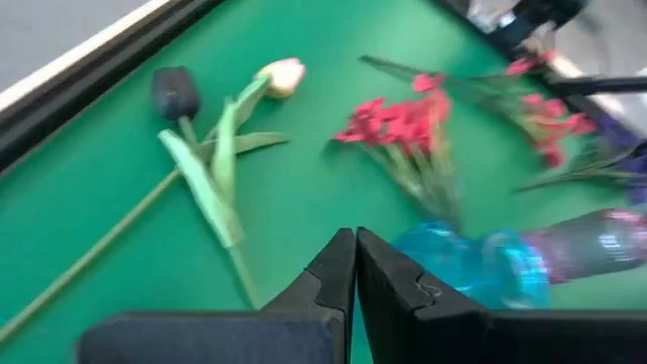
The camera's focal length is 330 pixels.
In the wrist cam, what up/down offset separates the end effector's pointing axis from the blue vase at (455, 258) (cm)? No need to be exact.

You need 5 centimeters down.

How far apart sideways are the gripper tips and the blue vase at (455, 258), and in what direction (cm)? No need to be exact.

It's 7 centimeters to the right.

